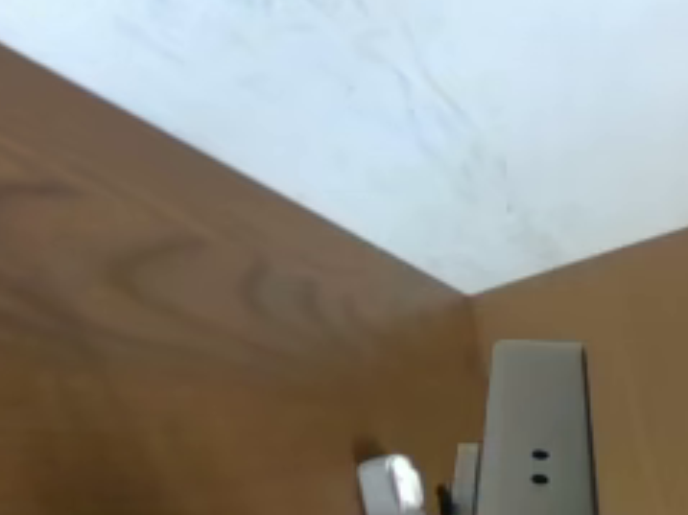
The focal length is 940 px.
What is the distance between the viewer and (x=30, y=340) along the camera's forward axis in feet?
1.479

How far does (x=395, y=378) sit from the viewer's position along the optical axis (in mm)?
865

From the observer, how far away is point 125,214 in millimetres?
554

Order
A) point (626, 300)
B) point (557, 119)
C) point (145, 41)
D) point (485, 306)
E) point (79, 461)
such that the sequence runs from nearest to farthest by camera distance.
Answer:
point (79, 461) < point (145, 41) < point (557, 119) < point (626, 300) < point (485, 306)

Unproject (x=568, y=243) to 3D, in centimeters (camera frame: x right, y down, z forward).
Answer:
(25.2, -1.7, 103.2)

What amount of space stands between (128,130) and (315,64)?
0.116 meters

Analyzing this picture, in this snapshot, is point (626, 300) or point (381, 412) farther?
point (626, 300)

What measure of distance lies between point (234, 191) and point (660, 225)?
55.0 centimetres

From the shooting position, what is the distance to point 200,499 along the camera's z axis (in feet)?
1.717

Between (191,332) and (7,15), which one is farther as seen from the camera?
(191,332)

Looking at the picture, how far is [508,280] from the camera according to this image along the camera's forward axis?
3.736 ft

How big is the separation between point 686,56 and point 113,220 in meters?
0.392

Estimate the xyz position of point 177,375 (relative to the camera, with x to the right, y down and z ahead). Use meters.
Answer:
(-0.091, 0.067, 0.546)

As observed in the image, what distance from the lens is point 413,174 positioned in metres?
0.762

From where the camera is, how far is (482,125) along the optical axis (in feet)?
2.267

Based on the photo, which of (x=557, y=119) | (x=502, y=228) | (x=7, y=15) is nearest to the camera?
(x=7, y=15)

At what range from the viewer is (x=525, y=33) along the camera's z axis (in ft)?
1.889

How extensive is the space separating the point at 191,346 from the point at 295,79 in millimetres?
171

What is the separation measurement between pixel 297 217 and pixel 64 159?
10.99 inches

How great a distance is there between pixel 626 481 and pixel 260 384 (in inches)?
22.48

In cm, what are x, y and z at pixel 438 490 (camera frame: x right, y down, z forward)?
(9.0, 22.0, 86.8)

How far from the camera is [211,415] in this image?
22.23 inches

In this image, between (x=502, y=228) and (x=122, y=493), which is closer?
(x=122, y=493)
